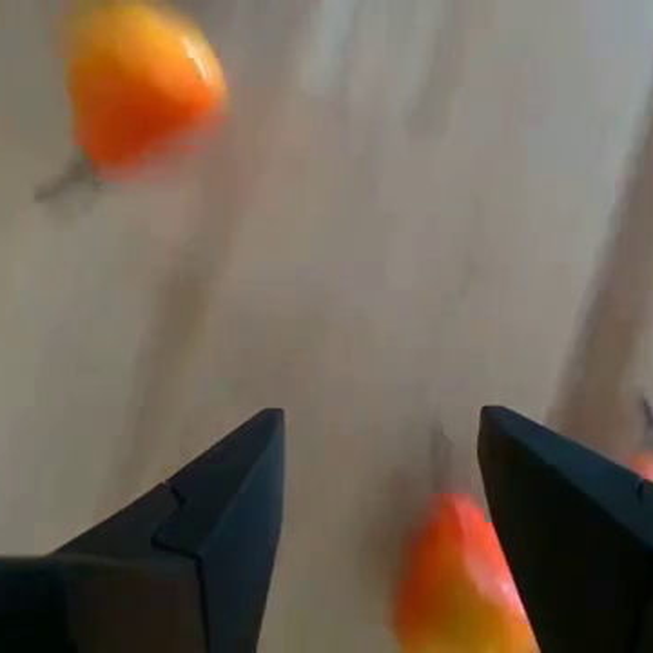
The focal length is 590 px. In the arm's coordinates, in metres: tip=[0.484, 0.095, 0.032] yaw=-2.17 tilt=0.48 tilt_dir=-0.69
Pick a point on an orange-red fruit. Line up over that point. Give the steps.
Orange-red fruit: at (459, 615)
Where the gripper would land: (374, 421)
Offset right in the picture ~ 0.016 m
Offset up in the picture ~ -0.039 m
Picture right, in the arm's axes = (cos(yaw), sin(yaw)) = (cos(-2.17), sin(-2.17)) = (-0.564, -0.826)
Picture up, in the arm's axes = (-sin(yaw), cos(yaw)) = (0.826, -0.564)
Move = offset right * picture right + offset up * picture up = 0.016 * (-0.564, -0.826) + (-0.039) * (0.826, -0.564) = (-0.041, 0.009) m
Goal = tip + move = (0.484, 0.095) + (-0.041, 0.009) = (0.443, 0.104) m
Distance to move = sqrt((-0.041)**2 + 0.009**2) = 0.042 m
Already lined up (within 0.02 m)? 0.042 >= 0.02, so no
